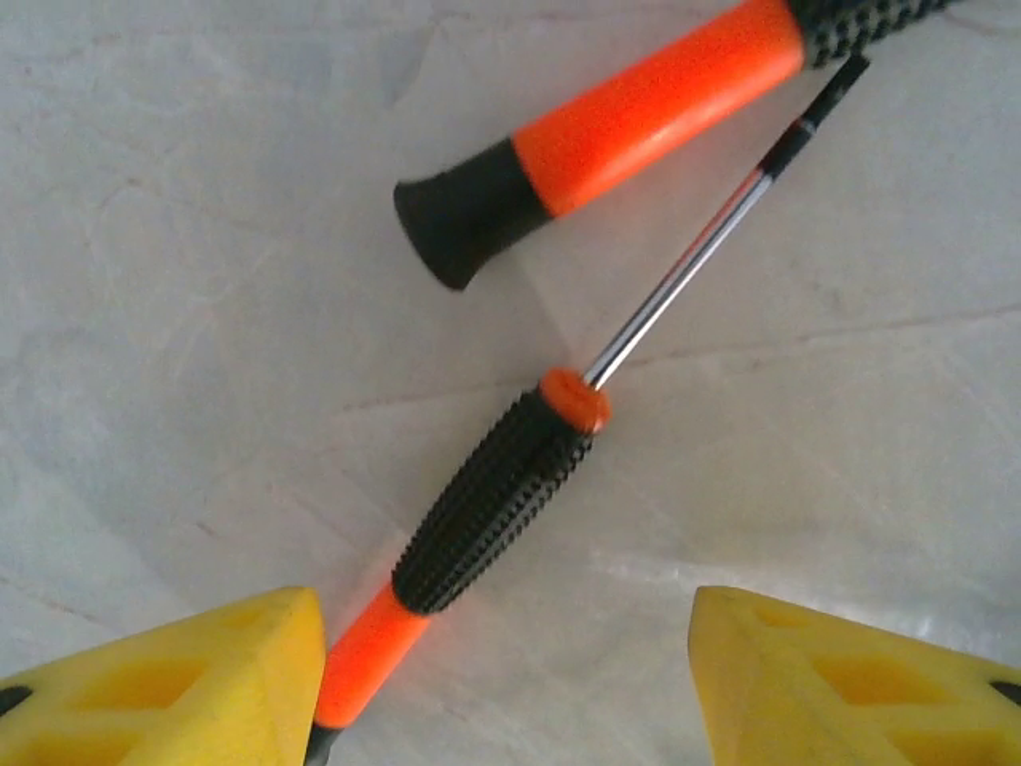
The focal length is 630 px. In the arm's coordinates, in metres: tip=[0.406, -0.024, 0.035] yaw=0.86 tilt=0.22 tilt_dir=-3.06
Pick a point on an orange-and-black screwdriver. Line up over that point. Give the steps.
Orange-and-black screwdriver: at (487, 511)
Where the gripper would land: (519, 564)
Offset right in the image: about -0.004 m
Offset up in the image: about 0.015 m
Image right, in the arm's axes = (cos(yaw), sin(yaw)) = (cos(0.86), sin(0.86)) = (0.652, 0.758)
Image up, in the arm's axes = (-sin(yaw), cos(yaw)) = (-0.758, 0.652)
Move = offset right * image right + offset up * image up = -0.004 * (0.652, 0.758) + 0.015 * (-0.758, 0.652) = (-0.014, 0.007) m
Target = tip + move = (0.406, -0.024) + (-0.014, 0.007) = (0.392, -0.017) m
Length of the move = sqrt((-0.014)^2 + 0.007^2) = 0.016 m
Lined up before moving (within 0.02 m)? 0.016 < 0.02, so yes
